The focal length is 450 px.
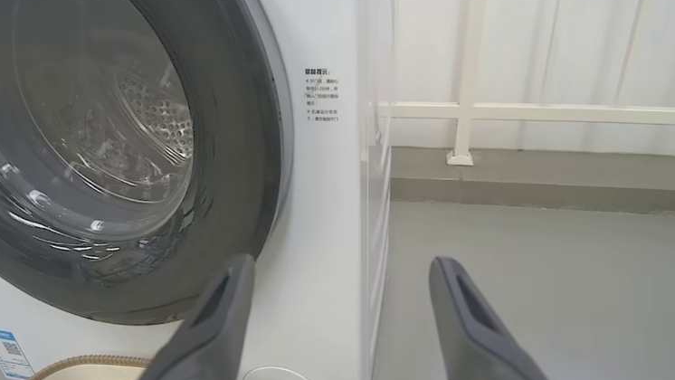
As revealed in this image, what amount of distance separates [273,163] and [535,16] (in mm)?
1005

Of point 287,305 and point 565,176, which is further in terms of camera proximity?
point 565,176

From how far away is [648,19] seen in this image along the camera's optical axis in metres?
1.058

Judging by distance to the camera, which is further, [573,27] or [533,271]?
[573,27]

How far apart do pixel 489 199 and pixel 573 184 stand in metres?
0.216

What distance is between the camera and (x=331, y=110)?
38.3cm

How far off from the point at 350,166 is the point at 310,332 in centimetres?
21.0

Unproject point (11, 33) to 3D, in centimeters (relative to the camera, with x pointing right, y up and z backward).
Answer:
(-33.0, 15.8, -43.6)

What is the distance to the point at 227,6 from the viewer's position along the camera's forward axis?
31.1cm

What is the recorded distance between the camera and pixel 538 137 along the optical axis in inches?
51.68

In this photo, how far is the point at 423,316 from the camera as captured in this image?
0.808 metres

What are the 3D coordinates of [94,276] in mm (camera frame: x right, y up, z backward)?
(-266, -95, -477)

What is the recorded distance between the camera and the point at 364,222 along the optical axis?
1.488ft

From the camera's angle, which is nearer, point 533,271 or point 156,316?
point 156,316

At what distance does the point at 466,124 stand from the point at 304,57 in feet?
2.968

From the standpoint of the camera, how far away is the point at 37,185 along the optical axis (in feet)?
1.659

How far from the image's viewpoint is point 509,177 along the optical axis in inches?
47.37

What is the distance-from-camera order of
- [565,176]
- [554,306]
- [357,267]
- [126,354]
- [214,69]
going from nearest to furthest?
[214,69]
[357,267]
[126,354]
[554,306]
[565,176]

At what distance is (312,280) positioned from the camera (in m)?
0.467

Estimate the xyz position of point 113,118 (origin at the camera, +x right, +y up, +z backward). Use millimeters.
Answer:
(-240, 76, -469)

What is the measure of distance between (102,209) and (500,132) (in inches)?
43.83

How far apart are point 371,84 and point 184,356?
377 millimetres

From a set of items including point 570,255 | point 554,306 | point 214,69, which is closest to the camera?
point 214,69
